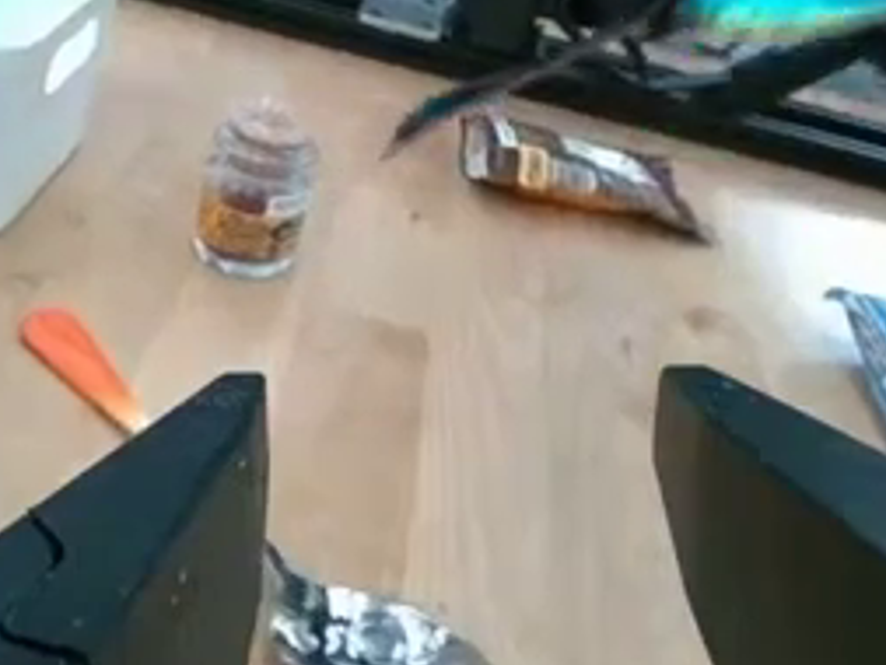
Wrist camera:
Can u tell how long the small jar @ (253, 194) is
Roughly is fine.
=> Approximately 6cm
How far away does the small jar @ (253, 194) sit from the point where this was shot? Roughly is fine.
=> Approximately 42cm
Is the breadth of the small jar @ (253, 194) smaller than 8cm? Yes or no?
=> Yes
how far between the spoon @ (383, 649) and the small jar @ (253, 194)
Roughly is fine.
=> Approximately 19cm
